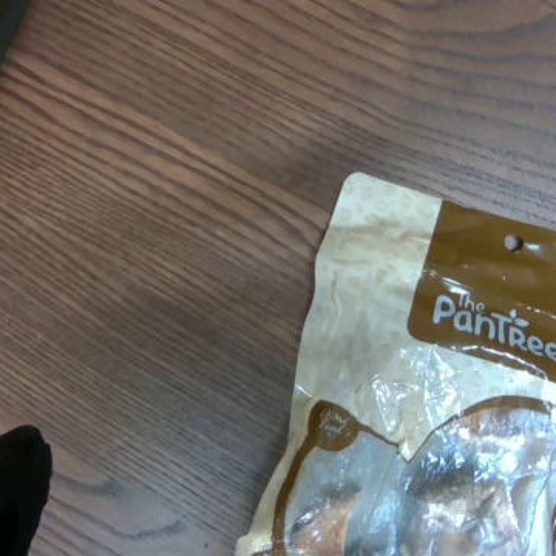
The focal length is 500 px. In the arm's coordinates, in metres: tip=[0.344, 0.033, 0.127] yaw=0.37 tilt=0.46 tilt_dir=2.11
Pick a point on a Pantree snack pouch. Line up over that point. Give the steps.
Pantree snack pouch: pixel (494, 337)
Spot straight below the gripper: (327, 357)
Offset right in the image ~ 0.067 m
Offset up in the image ~ 0.012 m
Image right, in the arm's axes = (cos(yaw), sin(yaw)) = (cos(0.37), sin(0.37)) = (0.932, 0.362)
Image up, in the arm's axes = (-sin(yaw), cos(yaw)) = (-0.362, 0.932)
Move = offset right * image right + offset up * image up = 0.067 * (0.932, 0.362) + 0.012 * (-0.362, 0.932) = (0.058, 0.035) m
New position = tip + move = (0.344, 0.033) + (0.058, 0.035) = (0.402, 0.068) m
Distance to move = sqrt(0.058**2 + 0.035**2) = 0.068 m
Lined up before the move (within 0.02 m)? 0.068 >= 0.02, so no
